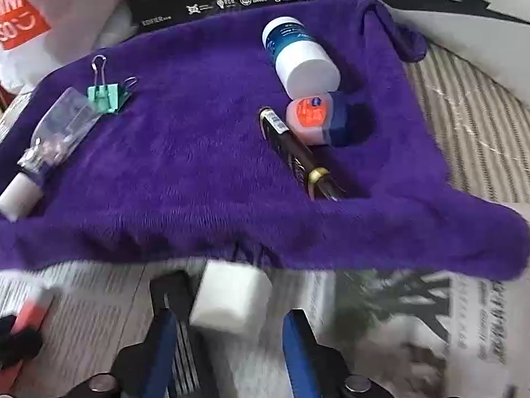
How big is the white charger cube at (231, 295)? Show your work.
True span ≈ 3.0 cm
Opposite edges: (224, 333), (239, 262)
Span in the image = √((239 − 224)² + (333 − 262)²) = 73 px
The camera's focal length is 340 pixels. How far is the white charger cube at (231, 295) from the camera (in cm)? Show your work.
Depth = focal length × true span / span in the image = 340 × 3.0 / 73 = 14.0 cm
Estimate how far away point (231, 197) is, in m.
0.19
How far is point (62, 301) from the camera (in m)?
0.19
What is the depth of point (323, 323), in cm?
14.2
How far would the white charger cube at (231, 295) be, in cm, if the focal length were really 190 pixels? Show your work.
Depth = focal length × true span / span in the image = 190 × 3.0 / 73 = 7.8 cm
